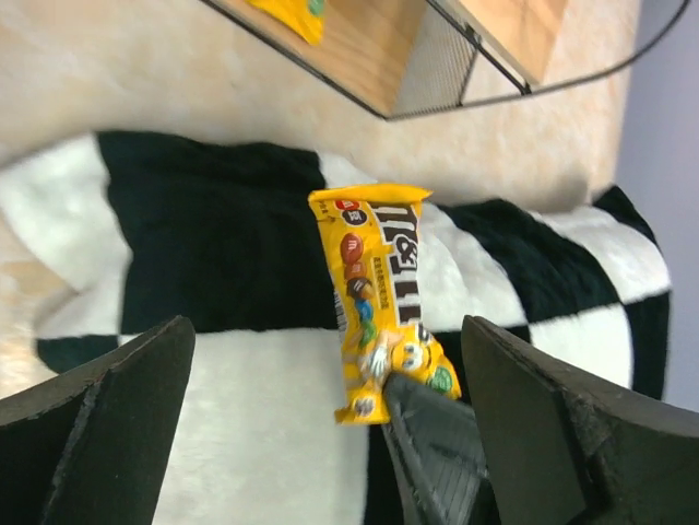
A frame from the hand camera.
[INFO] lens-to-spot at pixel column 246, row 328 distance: 0.26 metres.
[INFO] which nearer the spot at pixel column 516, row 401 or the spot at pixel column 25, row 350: The spot at pixel column 516, row 401.
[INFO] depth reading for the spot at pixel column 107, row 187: 0.28 metres.
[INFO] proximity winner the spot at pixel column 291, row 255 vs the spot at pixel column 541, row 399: The spot at pixel column 541, row 399.
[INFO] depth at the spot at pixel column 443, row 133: 0.52 metres.
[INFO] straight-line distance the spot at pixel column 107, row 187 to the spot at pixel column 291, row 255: 0.12 metres.
